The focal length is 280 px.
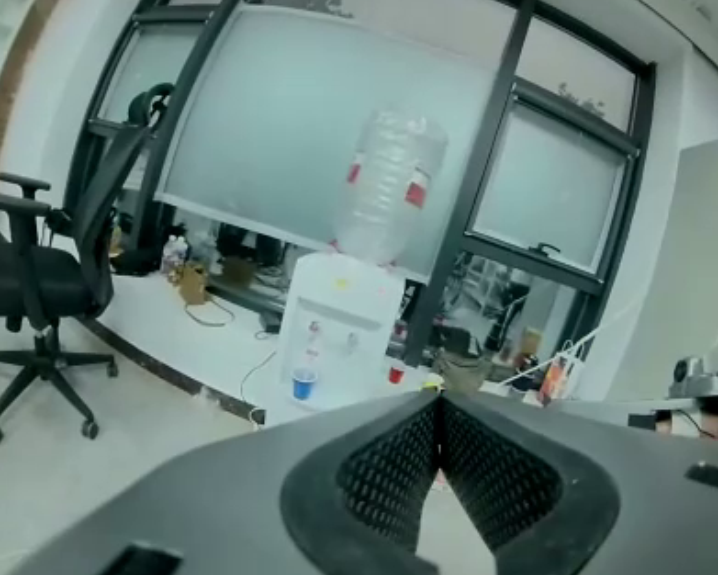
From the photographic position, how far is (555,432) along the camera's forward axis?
62 mm

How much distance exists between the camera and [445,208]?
4.159 ft

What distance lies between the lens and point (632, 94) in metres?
0.948

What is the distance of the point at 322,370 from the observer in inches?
33.22

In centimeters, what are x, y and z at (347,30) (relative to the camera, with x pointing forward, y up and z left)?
(118.4, 138.4, 14.7)

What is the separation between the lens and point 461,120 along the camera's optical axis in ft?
3.856

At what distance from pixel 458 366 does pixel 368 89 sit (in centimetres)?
143.3

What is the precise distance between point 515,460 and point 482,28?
1.872 metres

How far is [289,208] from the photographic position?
1410 millimetres

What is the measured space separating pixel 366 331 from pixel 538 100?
1.381 meters

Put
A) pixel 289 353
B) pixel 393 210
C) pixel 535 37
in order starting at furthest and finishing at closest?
1. pixel 535 37
2. pixel 289 353
3. pixel 393 210

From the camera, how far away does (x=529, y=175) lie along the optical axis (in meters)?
1.164

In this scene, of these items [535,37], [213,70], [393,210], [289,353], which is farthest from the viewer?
[213,70]

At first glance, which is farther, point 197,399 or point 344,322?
point 197,399

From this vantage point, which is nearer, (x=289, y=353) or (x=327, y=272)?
(x=327, y=272)

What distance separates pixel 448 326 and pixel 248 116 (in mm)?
1562

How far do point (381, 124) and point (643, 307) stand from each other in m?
1.378

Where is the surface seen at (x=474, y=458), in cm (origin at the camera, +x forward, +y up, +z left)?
(7.9, -5.8, -3.5)

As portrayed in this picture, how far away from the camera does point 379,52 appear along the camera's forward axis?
1.182 meters

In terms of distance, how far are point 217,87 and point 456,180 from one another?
57.76 inches

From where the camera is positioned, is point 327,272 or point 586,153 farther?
point 586,153

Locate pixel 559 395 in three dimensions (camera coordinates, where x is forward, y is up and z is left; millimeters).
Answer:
(1065, -554, -921)

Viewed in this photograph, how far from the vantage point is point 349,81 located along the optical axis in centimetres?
123.8
